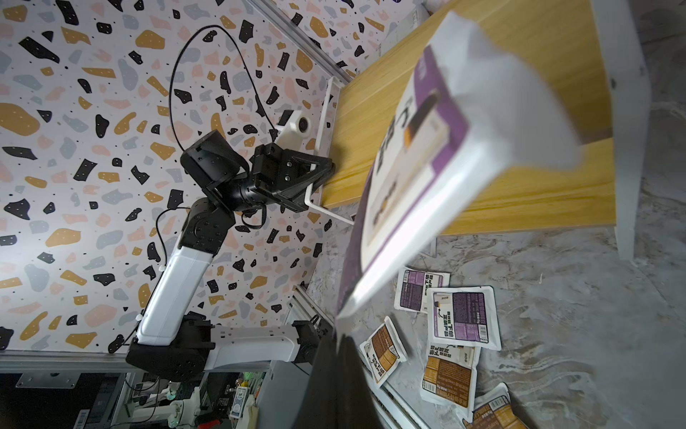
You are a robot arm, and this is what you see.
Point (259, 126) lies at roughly 30.4 in from the camera.
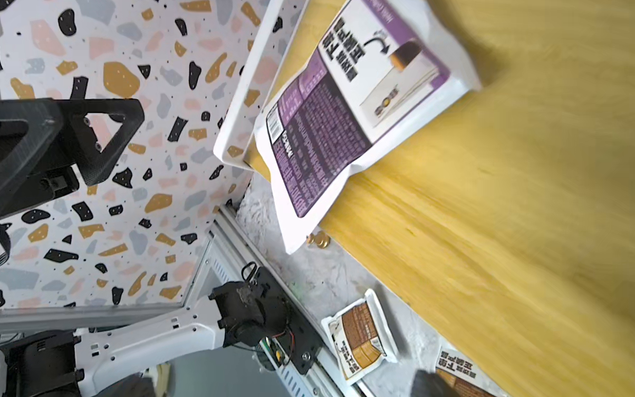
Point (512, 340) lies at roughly 5.1 in from the camera.
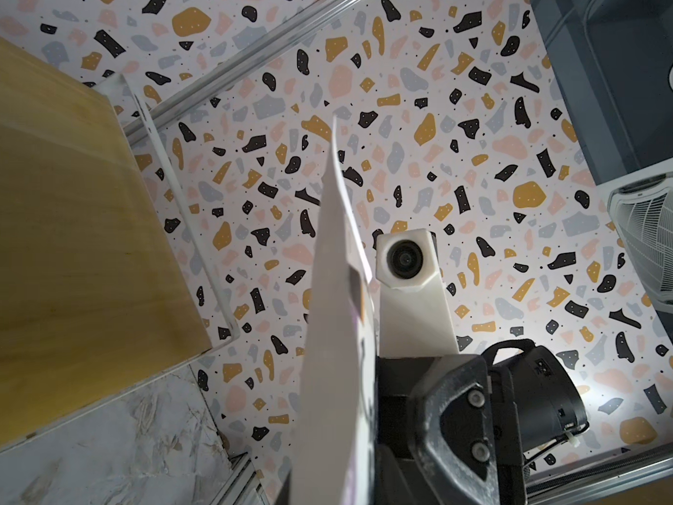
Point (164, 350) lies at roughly 8.1 in from the camera.
